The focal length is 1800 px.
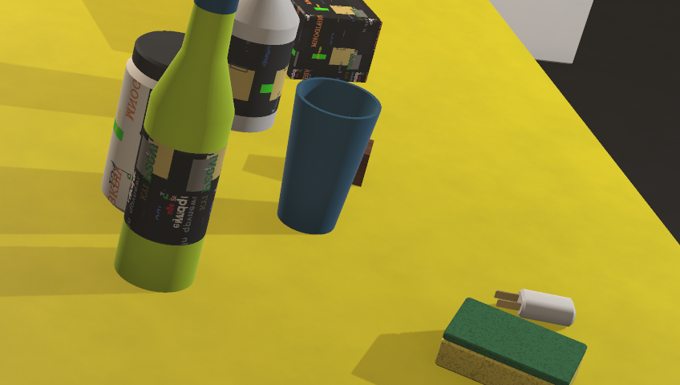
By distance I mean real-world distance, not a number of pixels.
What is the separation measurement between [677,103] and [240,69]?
2235mm

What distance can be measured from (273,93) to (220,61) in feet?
1.04

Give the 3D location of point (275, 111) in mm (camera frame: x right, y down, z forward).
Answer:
(-56, -71, 1562)

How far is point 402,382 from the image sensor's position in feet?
4.15

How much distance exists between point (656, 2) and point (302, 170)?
287.3 centimetres

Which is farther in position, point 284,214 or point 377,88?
point 377,88

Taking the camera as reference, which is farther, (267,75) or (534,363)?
(267,75)

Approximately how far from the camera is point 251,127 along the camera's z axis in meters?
1.55

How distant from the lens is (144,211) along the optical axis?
1.26 m

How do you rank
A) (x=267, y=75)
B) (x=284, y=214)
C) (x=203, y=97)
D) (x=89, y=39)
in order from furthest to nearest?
(x=89, y=39)
(x=267, y=75)
(x=284, y=214)
(x=203, y=97)

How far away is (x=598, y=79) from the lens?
362.6 cm

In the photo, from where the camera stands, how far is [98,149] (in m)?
1.46

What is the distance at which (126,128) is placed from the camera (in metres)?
1.34

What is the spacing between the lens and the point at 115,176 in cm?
136.5

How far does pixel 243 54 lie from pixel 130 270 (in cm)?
29.1

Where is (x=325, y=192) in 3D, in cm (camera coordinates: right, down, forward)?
(-1.1, 0.0, 139.8)

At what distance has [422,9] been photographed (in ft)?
6.25
